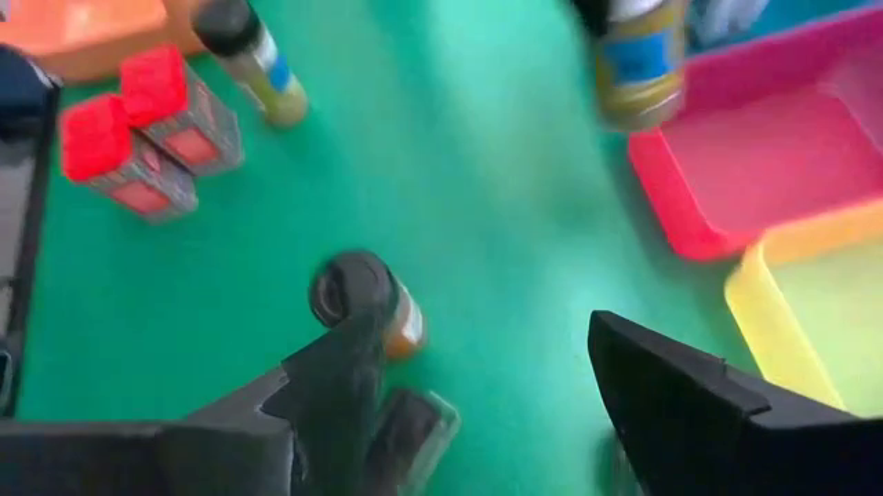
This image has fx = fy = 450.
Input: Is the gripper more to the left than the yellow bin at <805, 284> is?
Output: yes
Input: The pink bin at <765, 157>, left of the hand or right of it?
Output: right
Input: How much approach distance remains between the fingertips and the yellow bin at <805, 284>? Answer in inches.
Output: 6.9
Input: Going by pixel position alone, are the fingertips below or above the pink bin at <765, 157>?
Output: below
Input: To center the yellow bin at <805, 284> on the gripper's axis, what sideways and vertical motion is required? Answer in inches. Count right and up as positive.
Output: 9.0, -2.7
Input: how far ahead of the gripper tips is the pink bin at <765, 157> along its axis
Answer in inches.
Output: 9.5
